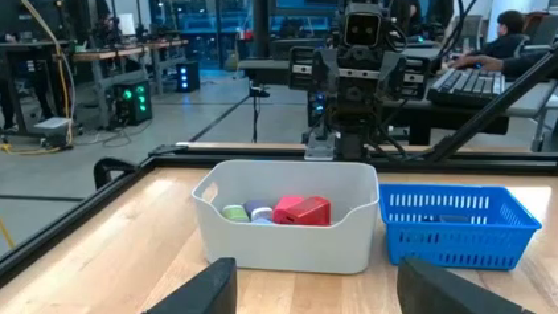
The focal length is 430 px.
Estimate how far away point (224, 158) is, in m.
0.799
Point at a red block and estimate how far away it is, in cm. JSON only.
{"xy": [308, 212], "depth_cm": 48.6}
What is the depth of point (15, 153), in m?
3.912
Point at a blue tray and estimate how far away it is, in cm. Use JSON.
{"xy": [462, 225], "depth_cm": 42.0}
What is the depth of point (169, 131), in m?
4.405
